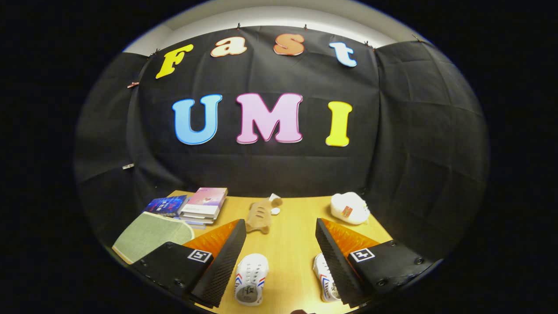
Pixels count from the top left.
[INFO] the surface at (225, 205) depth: 70 cm
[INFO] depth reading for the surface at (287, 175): 82 cm
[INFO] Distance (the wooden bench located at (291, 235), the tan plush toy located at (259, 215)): 15 cm
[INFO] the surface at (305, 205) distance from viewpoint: 69 cm
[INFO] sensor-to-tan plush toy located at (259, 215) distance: 52 cm
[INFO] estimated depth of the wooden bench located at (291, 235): 46 cm
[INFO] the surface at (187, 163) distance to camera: 80 cm
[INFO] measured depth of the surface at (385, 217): 68 cm
